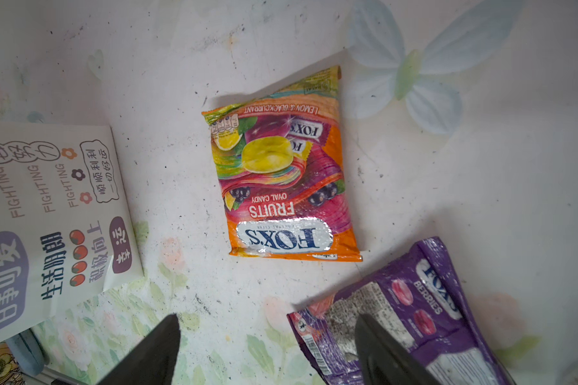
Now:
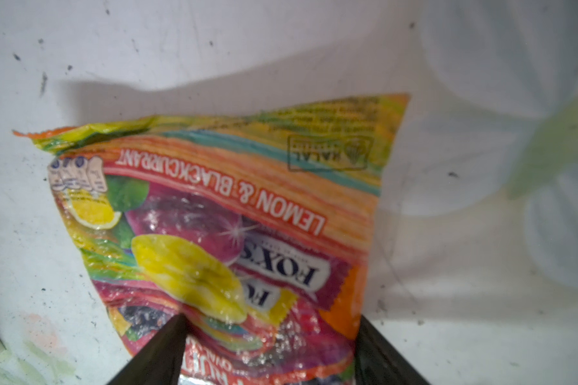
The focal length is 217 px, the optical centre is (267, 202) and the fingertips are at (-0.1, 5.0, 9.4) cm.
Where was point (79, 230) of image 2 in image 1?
[217, 153]
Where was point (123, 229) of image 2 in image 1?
[241, 143]
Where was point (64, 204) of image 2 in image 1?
[215, 140]
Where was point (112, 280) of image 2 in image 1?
[228, 177]
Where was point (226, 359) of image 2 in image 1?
[283, 192]
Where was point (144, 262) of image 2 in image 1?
[245, 158]
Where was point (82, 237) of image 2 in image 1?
[218, 157]
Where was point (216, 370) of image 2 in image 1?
[277, 205]
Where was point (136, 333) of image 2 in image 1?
[238, 203]
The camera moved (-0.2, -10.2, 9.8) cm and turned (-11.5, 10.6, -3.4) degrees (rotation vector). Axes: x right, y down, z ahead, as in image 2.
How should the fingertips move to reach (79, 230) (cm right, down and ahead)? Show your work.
In image 1: (217, 153)
Lens distortion: small
Corrected for the turn = (217, 153) rotated by (11.5, -10.6, 3.4) degrees = (172, 95)
Disparity in y = 95 - 230 = -135 px
Pixels from centre = 95 - 202 = -107 px
Depth = (focal length * move down - pixels from centre * move ahead) / disparity = (217 * (-10.2) - (-107) * 9.8) / (-135) = (-2213.4 - (-1048.6)) / (-135) = -1164.8 / (-135) = 8.6 cm
Right of the camera = (x - centre x) * depth / focal length = (79 - 267) * 8.6 / 217 = -7.5 cm
Down from the camera = (y - centre y) * depth / focal length = (230 - 202) * 8.6 / 217 = 1.1 cm
Offset = (right, down, depth) - fingertips = (-7.5, 1.1, 8.6) - (-0.1, 5.0, 9.4) = (-7.4, -3.9, -0.8) cm
Would closing now pinch that exact spot? no
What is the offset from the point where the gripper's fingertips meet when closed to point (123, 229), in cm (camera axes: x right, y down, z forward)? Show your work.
In image 1: (241, 143)
Lens distortion: small, but non-square pixels can throw off triangulation
Estimated depth: about 7.9 cm
Right of the camera = (x - centre x) * depth / focal length = (123 - 267) * 7.9 / 217 = -5.2 cm
Down from the camera = (y - centre y) * depth / focal length = (229 - 202) * 7.9 / 217 = 1.0 cm
Offset = (right, down, depth) - fingertips = (-5.2, 1.0, 7.9) - (-0.1, 5.0, 9.4) = (-5.1, -4.0, -1.5) cm
Would closing now pinch that exact spot? no
